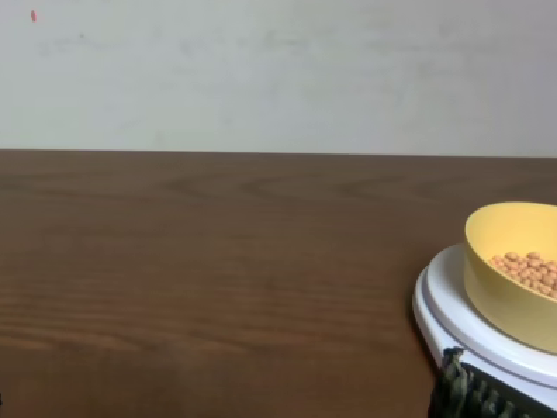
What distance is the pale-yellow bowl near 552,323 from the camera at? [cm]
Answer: Close to 27.2 cm.
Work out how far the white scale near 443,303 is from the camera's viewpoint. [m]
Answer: It's about 0.312 m away.
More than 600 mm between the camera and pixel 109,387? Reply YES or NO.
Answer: NO
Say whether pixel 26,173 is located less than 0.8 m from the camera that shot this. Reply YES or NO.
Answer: YES
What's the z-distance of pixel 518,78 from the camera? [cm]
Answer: About 61.4 cm from the camera.
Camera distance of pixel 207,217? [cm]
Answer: It's 45.6 cm away.
